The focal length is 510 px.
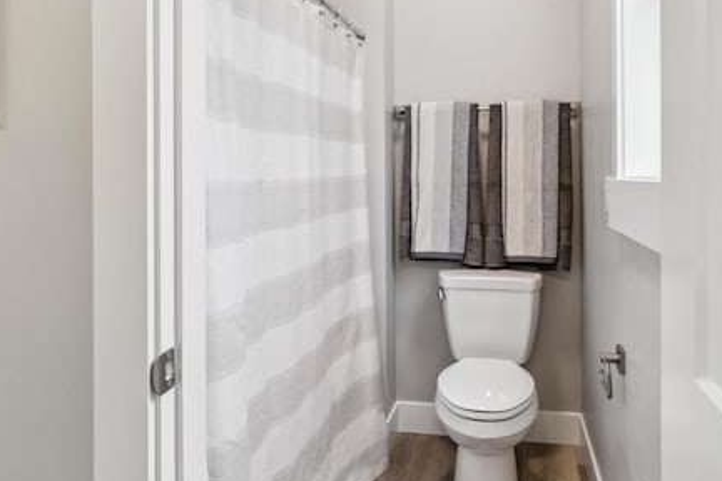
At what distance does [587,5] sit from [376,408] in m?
1.78

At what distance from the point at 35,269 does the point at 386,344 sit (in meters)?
1.62

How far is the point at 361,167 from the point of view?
202cm

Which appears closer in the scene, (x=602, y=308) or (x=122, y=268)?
(x=122, y=268)

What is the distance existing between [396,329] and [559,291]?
0.76m

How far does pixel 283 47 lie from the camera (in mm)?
1408

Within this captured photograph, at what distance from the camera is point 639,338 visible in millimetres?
1179

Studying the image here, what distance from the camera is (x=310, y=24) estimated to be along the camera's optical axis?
5.15ft

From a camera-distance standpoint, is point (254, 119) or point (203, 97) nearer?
point (203, 97)

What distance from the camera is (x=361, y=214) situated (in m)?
2.03

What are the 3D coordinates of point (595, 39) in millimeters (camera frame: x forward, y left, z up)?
(1686, -829, 711)

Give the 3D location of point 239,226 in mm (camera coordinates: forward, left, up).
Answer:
(1218, 275, 36)

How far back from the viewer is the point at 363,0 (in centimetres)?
213

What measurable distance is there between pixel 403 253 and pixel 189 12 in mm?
1661

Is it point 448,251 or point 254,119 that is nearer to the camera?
point 254,119

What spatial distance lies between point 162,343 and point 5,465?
0.36m

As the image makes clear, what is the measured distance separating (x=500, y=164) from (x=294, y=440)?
53.8 inches

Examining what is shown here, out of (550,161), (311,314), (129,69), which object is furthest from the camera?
(550,161)

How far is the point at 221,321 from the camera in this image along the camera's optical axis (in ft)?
3.72

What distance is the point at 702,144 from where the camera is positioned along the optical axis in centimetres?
47

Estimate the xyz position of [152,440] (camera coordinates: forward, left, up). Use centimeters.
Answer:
(75, 28, -27)

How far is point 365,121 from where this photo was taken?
216cm

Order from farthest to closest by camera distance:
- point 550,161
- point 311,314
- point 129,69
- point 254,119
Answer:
point 550,161, point 311,314, point 254,119, point 129,69
